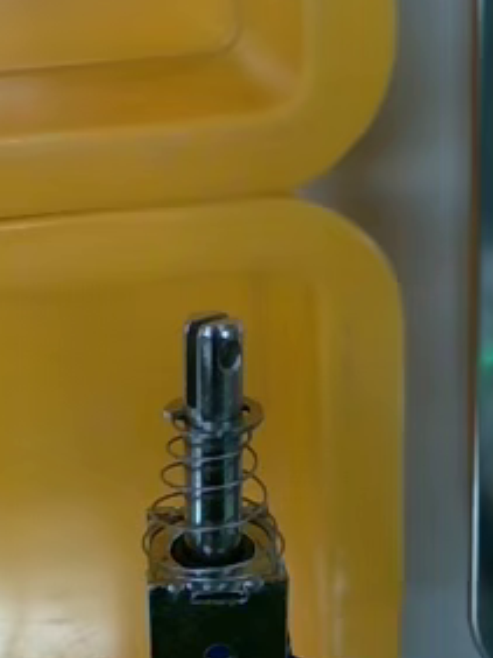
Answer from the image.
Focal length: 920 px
What distance is there between the spot at <127, 584> and the spot at <290, 78> (cm)?

16.5

How much distance separates the camera from the spot at <127, 584> (cm)?

27.0

Out of the spot at <431, 372> and the spot at <339, 241>, which one is the farther away?

spot at <431, 372>

Depth to the spot at <127, 129>, please. [cm]

15.9

